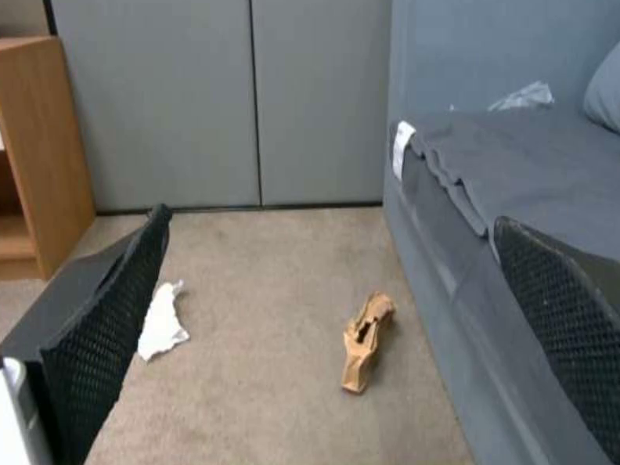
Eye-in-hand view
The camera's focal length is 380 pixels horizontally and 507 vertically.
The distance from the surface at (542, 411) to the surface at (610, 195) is thirty-one centimetres.
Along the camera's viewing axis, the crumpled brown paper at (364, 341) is sixty-nine centimetres out.
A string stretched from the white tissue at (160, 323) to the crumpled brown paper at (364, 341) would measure forty-three centimetres.
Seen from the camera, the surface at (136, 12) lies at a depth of one hundred four centimetres.
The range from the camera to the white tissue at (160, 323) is eighty centimetres.
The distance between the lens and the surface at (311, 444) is sixty centimetres.
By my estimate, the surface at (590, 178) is fifty-six centimetres from the camera.
